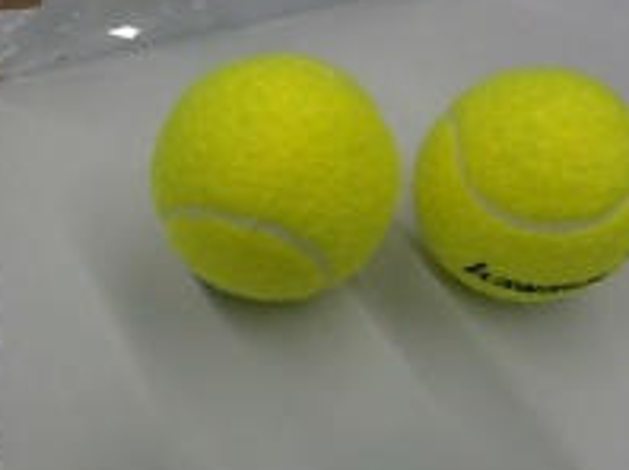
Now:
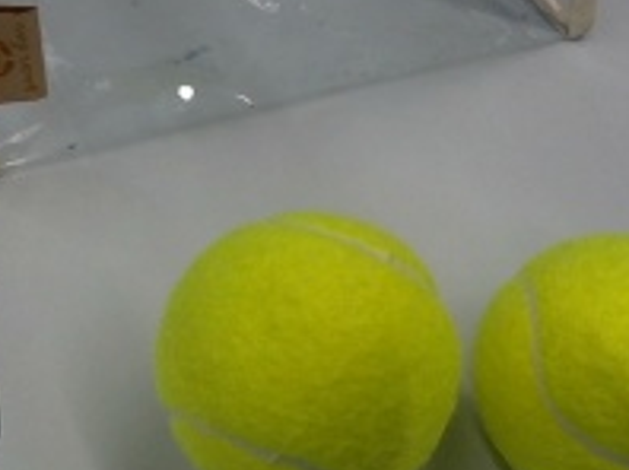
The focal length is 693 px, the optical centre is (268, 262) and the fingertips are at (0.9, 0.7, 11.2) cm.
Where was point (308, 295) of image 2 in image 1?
[273, 93]
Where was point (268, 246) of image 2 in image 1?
[239, 67]
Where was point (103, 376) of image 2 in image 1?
[101, 226]
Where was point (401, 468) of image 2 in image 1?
[354, 237]
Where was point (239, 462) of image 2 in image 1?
[225, 233]
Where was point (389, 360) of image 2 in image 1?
[339, 140]
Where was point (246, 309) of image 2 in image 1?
[224, 108]
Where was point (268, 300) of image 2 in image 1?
[241, 99]
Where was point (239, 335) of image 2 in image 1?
[220, 127]
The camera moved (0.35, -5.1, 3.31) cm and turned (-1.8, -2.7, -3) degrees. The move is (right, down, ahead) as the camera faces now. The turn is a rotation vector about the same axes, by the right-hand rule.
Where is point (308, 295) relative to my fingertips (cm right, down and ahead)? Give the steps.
Same point in image 1: (273, 93)
Lens distortion: small
Without the rotation = (273, 93) rotated by (1.8, 2.7, 3) degrees = (315, 71)
Parallax in y = 71 - 295 = -224 px
Pixels from centre = 71 - 262 = -191 px
Depth = (focal length * move down - pixels from centre * move ahead) / parallax = (693 * (-5.1) - (-191) * 3.31) / (-224) = (-3534.3 - (-632.21)) / (-224) = -2902.09 / (-224) = 13.0 cm
Right of the camera = (x - centre x) * depth / focal length = (308 - 268) * 13.0 / 693 = 0.8 cm
Down from the camera = (y - centre y) * depth / focal length = (295 - 262) * 13.0 / 693 = 0.6 cm
From the fingertips = (right, down, depth) - fingertips = (0.8, 0.6, 13.0) - (0.9, 0.7, 11.2) = (-0.1, -0.1, 1.8) cm
Would the fingertips close on that exact spot? no
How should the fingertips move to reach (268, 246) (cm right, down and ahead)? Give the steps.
Same point in image 1: (239, 67)
Lens distortion: small
Without the rotation = (239, 67) rotated by (1.8, 2.7, 3) degrees = (282, 43)
Parallax in y = 43 - 246 = -203 px
Pixels from centre = 43 - 262 = -219 px
Depth = (focal length * move down - pixels from centre * move ahead) / parallax = (693 * (-5.1) - (-219) * 3.31) / (-203) = (-3534.3 - (-724.89)) / (-203) = -2809.41 / (-203) = 13.8 cm
Right of the camera = (x - centre x) * depth / focal length = (268 - 268) * 13.8 / 693 = 0.0 cm
Down from the camera = (y - centre y) * depth / focal length = (246 - 262) * 13.8 / 693 = -0.3 cm
From the fingertips = (right, down, depth) - fingertips = (0.0, -0.3, 13.8) - (0.9, 0.7, 11.2) = (-0.9, -1.0, 2.6) cm
Would the fingertips close on that exact spot? no
